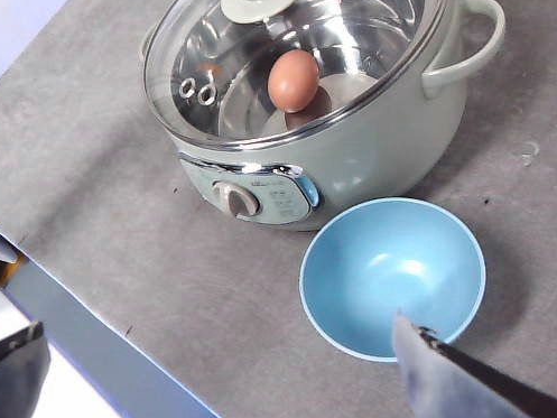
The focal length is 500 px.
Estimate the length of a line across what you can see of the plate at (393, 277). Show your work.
Actual span ~ 12.1 cm
Edge pixels: (304, 309), (479, 246)
Span in pixels = sqrt((479 - 304)**2 + (309 - 246)**2) = 186 px
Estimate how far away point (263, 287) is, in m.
0.44
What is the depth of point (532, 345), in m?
0.34
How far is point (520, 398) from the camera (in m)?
0.09
